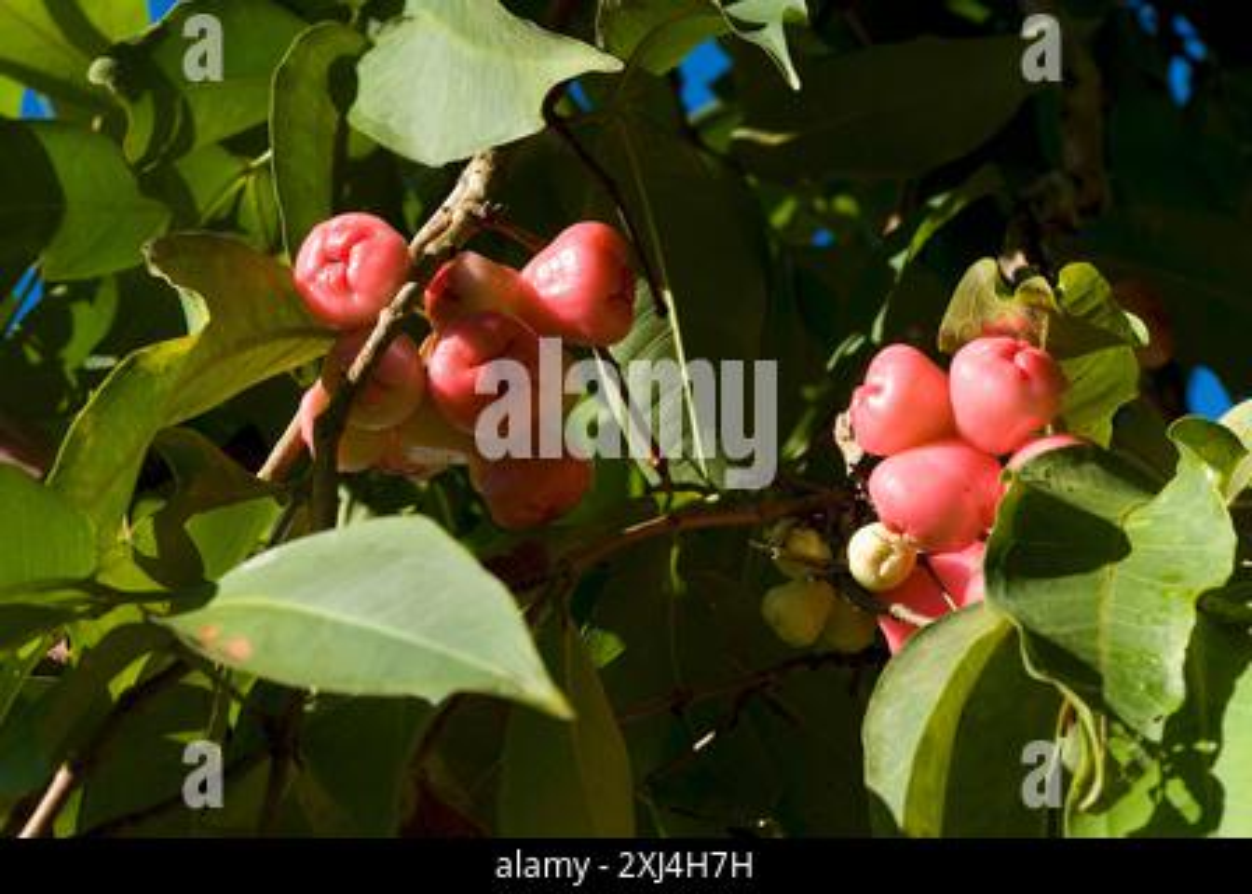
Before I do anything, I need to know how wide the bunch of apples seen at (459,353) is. 0.086 m.
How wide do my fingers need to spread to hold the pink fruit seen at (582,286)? 0.037 m.
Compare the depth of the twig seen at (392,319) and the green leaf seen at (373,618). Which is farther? The twig.
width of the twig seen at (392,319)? 0.007 m.
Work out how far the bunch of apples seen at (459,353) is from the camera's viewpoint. 0.991 m.
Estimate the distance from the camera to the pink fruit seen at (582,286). 1.012 m.
